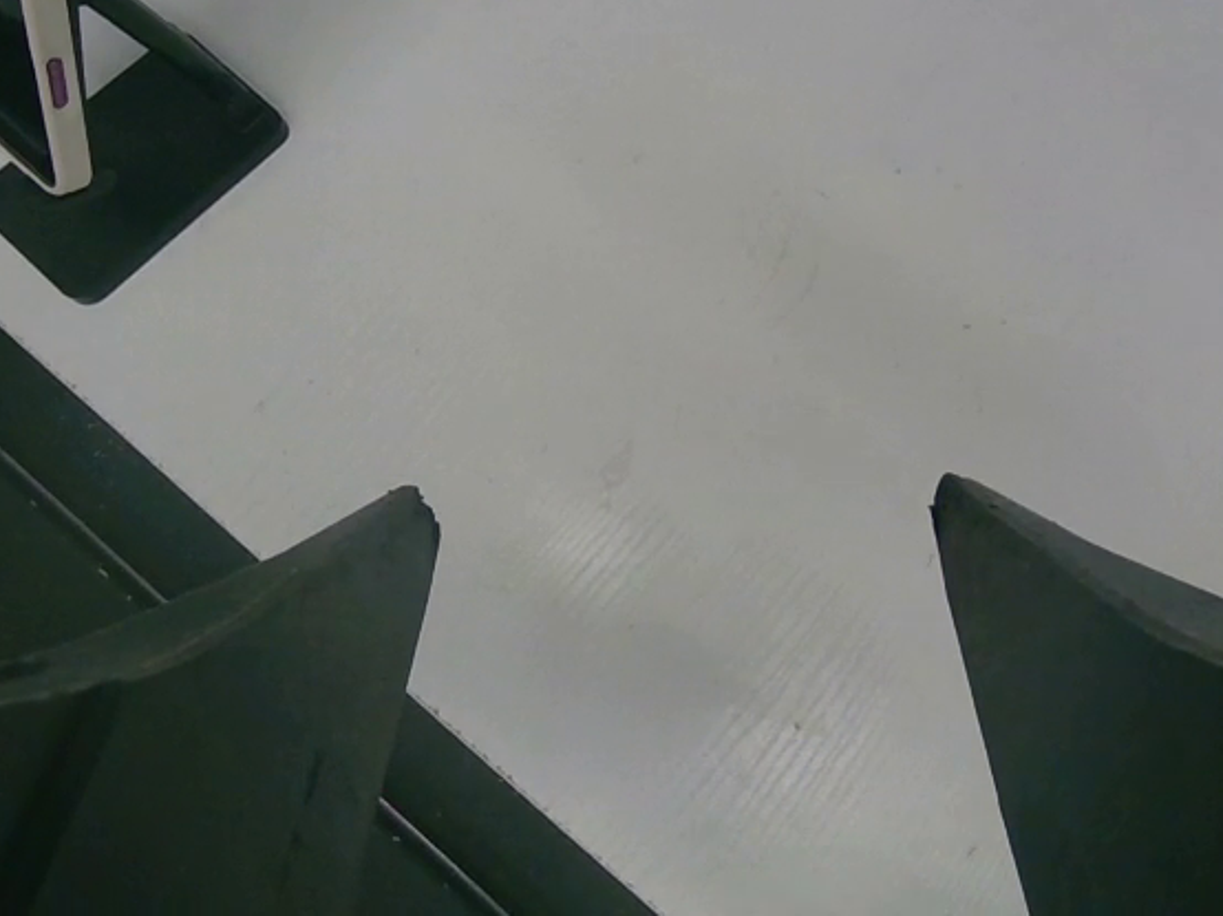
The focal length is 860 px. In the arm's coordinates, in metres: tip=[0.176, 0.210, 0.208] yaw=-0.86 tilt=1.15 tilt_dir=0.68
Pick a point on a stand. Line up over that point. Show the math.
Stand: pixel (182, 126)
Spot straight below the gripper: (658, 574)
Gap right in the image ≈ -0.208 m
Gap up in the image ≈ 0.187 m
Image right, in the arm's axes = (cos(yaw), sin(yaw)) = (cos(-0.86), sin(-0.86)) = (0.652, -0.758)
Image up, in the arm's axes = (-sin(yaw), cos(yaw)) = (0.758, 0.652)
Move = gap right × image right + gap up × image up = -0.208 × (0.652, -0.758) + 0.187 × (0.758, 0.652) = (0.006, 0.280) m
Goal = tip + move = (0.176, 0.210) + (0.006, 0.280) = (0.182, 0.490) m
Length of the move = √(0.006² + 0.280²) = 0.280 m
Lined up already (within 0.02 m)? 0.280 ≥ 0.02, so no
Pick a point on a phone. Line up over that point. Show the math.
Phone: pixel (34, 98)
Spot straight below the gripper: (658, 574)
Gap right in the image ≈ -0.202 m
Gap up in the image ≈ 0.141 m
Image right, in the arm's axes = (cos(yaw), sin(yaw)) = (cos(-0.86), sin(-0.86)) = (0.652, -0.758)
Image up, in the arm's axes = (-sin(yaw), cos(yaw)) = (0.758, 0.652)
Move = gap right × image right + gap up × image up = -0.202 × (0.652, -0.758) + 0.141 × (0.758, 0.652) = (-0.025, 0.245) m
Goal = tip + move = (0.176, 0.210) + (-0.025, 0.245) = (0.151, 0.455) m
Length of the move = √((-0.025)² + 0.245²) = 0.246 m
Lined up already (within 0.02 m)? 0.246 ≥ 0.02, so no
